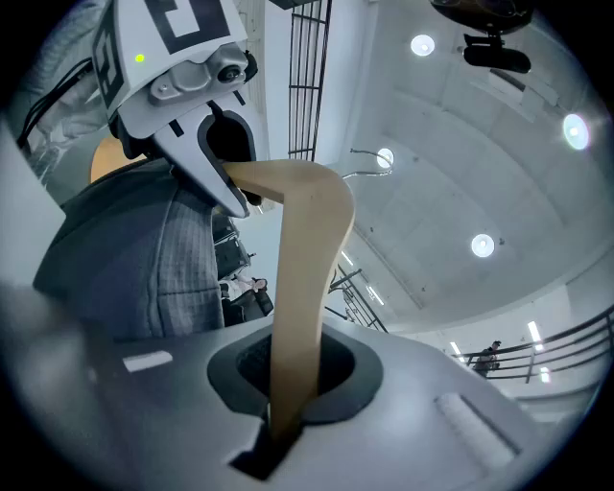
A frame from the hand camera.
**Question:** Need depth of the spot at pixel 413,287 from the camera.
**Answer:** around 4.38 metres

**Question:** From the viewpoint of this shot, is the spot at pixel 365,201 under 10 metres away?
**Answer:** yes

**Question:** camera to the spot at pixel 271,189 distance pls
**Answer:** around 0.10 metres

